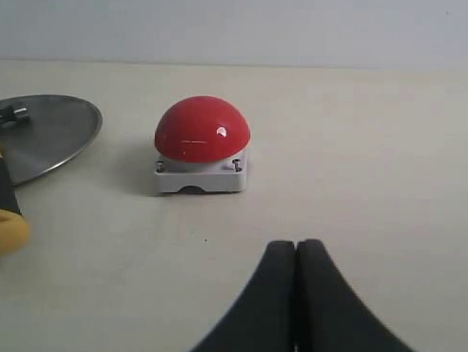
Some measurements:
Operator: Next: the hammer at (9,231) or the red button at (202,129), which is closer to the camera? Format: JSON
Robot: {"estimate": "hammer"}
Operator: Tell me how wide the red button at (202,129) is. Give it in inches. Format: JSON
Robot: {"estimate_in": 3.2}
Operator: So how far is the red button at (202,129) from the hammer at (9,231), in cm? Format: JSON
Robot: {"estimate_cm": 16.0}
